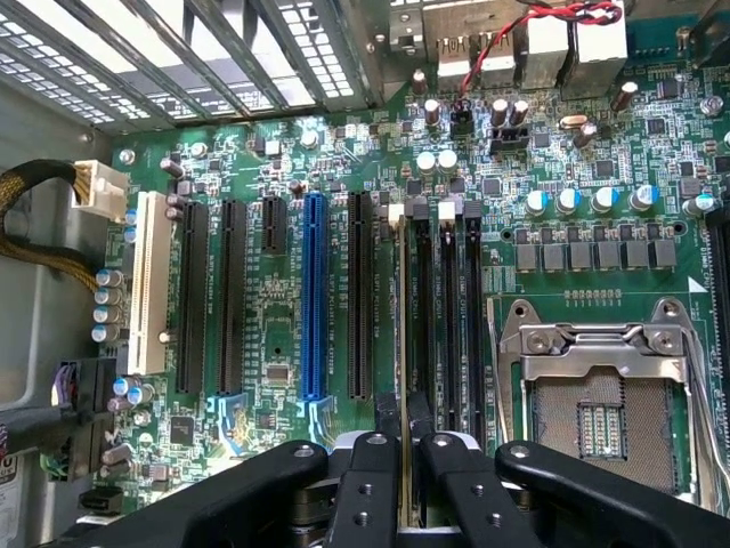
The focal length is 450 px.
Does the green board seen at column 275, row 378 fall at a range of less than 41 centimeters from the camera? Yep.
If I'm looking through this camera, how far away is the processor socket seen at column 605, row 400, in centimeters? 17.3
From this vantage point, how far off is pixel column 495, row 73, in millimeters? 188
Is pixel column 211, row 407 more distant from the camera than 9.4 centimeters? Yep.
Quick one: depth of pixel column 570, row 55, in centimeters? 17.1
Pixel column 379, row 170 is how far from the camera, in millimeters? 206
